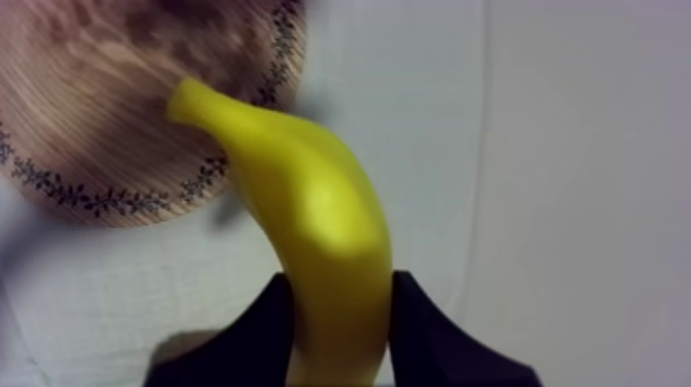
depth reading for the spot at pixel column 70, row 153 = 26 centimetres
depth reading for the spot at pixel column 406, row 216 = 44 centimetres
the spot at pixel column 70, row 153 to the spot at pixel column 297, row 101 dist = 21 centimetres
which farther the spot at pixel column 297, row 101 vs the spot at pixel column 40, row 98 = The spot at pixel column 297, row 101
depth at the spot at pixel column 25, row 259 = 26 centimetres
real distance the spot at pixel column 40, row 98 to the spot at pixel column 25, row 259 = 14 centimetres
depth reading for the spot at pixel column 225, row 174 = 33 centimetres
